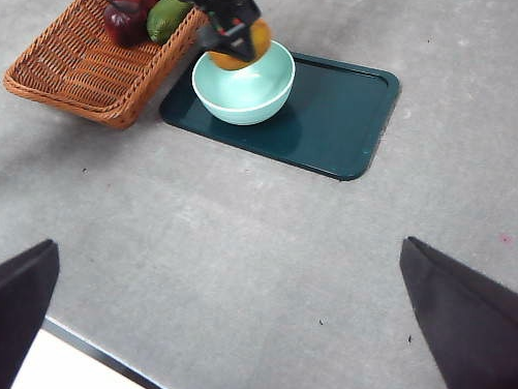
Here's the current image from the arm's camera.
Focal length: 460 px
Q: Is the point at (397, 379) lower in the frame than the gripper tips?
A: yes
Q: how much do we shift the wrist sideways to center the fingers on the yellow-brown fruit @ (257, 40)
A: 3.0 centimetres to the right
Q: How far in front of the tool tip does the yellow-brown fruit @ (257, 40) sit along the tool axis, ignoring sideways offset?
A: 39.0 centimetres
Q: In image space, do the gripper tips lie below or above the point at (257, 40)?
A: below
